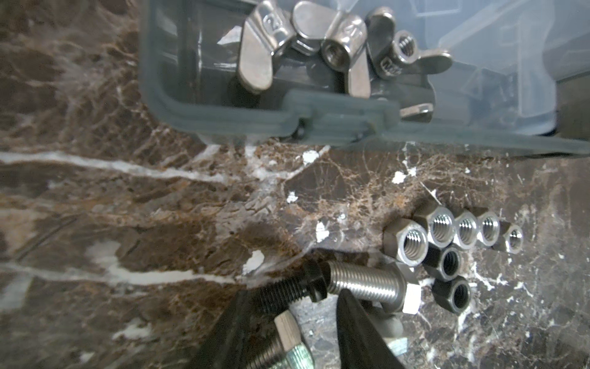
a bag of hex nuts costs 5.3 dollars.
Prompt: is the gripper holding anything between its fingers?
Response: nothing clearly gripped; the fingers are near some bolts

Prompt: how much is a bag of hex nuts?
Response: a bag of hex nuts costs 5.3 dollars.

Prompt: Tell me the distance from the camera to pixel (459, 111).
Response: Roughly 12.0 cm.

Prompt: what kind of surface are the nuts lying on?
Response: a brown marble-patterned surface with white veins

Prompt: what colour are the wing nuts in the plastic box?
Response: the wing nuts are silver.

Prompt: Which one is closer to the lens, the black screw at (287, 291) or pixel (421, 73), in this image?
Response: The black screw at (287, 291) is closer to the camera.

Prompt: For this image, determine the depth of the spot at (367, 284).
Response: Approximately 10.6 cm.

